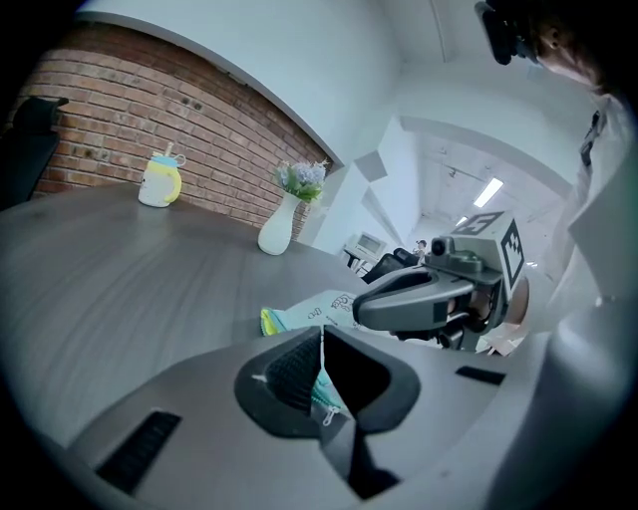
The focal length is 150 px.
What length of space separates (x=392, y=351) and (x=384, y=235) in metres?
3.852

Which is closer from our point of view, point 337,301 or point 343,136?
point 337,301

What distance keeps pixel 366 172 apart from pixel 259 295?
149.3 centimetres

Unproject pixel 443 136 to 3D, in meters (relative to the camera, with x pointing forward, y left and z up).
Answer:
(0.966, -1.149, 1.112)

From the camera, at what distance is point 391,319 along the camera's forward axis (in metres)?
0.108

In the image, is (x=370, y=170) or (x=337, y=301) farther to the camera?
(x=370, y=170)

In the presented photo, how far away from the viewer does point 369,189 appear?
1737mm

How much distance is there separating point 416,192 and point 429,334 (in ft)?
14.344

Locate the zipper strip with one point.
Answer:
[319, 395]

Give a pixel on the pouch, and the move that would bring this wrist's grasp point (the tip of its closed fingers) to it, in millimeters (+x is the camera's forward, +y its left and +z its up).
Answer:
(317, 303), offset (142, 14, -31)

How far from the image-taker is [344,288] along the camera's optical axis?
515mm

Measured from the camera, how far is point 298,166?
37.0 cm

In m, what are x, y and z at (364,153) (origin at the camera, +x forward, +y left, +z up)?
(1.095, -0.359, 0.840)

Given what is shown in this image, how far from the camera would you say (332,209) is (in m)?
1.290

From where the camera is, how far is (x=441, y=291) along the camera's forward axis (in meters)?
0.101

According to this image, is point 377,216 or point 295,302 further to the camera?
point 377,216

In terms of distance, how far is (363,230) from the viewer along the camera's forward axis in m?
2.522

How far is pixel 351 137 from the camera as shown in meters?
1.088

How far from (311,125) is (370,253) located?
71.89 inches
